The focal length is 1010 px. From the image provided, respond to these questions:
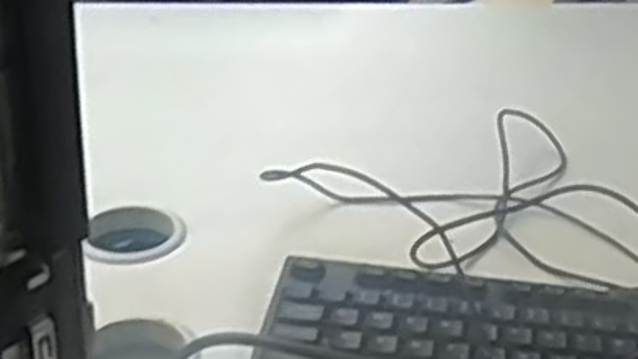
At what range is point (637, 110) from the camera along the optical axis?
977mm

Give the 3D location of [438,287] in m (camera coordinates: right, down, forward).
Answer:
(0.068, 0.062, 0.573)

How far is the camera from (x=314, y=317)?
549 millimetres

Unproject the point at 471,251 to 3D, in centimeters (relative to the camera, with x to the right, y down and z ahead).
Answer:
(10.2, 4.9, 67.1)

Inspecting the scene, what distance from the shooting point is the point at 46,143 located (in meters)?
0.401

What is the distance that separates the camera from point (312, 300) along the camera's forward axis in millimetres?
565

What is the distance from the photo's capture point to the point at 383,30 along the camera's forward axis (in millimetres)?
1015

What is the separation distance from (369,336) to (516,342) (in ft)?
0.262

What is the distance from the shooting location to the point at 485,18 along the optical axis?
3.467 ft

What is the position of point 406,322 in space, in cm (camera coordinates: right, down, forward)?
(4.8, 7.8, 55.0)

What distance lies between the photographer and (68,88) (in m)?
0.394

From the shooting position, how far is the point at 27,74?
394mm

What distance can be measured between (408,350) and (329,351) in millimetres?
42

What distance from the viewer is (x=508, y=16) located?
41.47 inches
